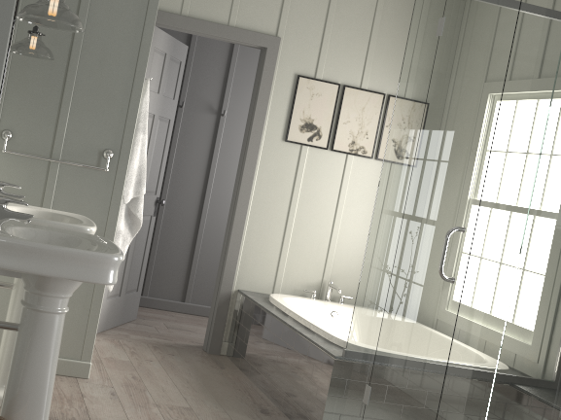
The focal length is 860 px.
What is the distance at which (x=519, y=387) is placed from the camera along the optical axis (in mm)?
3258

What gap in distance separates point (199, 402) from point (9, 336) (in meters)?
1.22

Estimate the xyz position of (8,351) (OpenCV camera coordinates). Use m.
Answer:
(-1.25, 0.66, 3.86)

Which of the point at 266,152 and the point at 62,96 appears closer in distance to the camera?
the point at 62,96

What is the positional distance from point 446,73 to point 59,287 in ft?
6.37

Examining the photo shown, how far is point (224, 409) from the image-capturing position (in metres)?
4.63

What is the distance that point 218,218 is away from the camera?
7180 mm

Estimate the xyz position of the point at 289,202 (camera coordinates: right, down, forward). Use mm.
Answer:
(54, -51, 5977)

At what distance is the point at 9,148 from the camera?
4.34 meters

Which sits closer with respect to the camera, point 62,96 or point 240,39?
point 62,96

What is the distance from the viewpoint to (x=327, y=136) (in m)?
6.00

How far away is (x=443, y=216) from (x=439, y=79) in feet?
2.12

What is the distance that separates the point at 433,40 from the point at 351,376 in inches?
64.3

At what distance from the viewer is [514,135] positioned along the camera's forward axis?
3351 mm

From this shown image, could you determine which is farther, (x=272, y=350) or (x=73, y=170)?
(x=272, y=350)

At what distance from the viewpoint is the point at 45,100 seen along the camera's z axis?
4.38 metres

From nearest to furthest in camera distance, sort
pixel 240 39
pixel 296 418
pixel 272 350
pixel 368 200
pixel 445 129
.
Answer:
pixel 445 129
pixel 296 418
pixel 272 350
pixel 240 39
pixel 368 200

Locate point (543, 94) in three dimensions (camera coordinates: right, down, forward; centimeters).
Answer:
(93, -41, 323)

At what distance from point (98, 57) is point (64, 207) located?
0.82m

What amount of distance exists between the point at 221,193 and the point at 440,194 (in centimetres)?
359

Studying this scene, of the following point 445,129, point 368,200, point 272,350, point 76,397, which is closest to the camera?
point 445,129

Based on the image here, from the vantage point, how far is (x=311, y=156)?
19.7ft

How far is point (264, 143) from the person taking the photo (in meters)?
5.88
